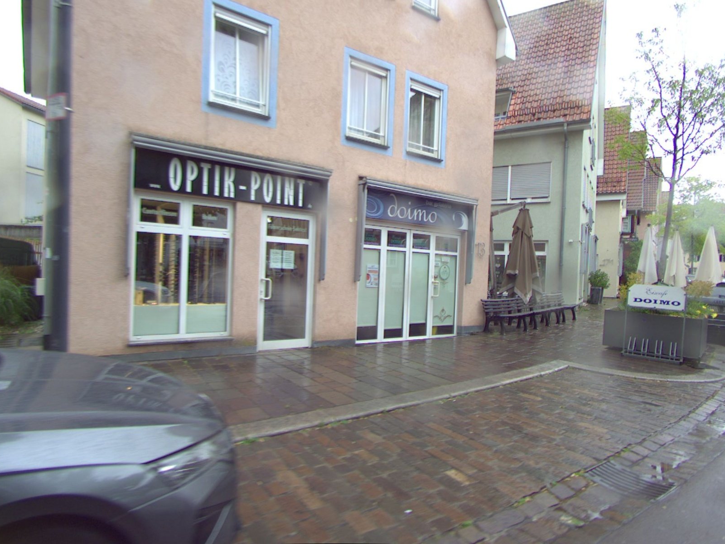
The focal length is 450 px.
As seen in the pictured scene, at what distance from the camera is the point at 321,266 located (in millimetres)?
7673

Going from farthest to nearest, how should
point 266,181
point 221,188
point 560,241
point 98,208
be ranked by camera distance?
1. point 560,241
2. point 266,181
3. point 221,188
4. point 98,208

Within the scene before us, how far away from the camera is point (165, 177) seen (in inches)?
240

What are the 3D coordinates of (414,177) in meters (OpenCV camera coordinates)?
(1.04, -1.84, 9.13)

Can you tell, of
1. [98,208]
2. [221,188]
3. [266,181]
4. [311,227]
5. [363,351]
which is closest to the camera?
[98,208]

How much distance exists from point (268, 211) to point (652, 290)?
6942 mm

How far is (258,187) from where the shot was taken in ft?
23.0

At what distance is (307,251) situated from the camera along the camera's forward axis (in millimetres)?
7750

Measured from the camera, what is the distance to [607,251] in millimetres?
26761

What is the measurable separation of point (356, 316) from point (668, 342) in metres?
5.65

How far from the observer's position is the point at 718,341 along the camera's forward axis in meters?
10.2

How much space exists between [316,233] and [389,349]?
2855 mm

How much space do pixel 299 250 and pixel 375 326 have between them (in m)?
2.10

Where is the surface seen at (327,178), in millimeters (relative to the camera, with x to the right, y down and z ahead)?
(-623, -1566, 7810)

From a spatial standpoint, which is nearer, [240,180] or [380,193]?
[240,180]

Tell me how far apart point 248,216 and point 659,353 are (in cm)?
763

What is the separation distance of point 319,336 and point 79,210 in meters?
4.11

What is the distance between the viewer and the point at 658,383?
8292mm

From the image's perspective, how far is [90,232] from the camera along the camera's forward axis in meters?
5.60

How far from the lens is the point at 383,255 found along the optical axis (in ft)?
29.1

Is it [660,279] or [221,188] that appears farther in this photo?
[660,279]

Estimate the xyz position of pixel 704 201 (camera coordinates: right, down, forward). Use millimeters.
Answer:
(15303, -3033, 20862)

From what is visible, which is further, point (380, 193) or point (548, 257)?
point (548, 257)
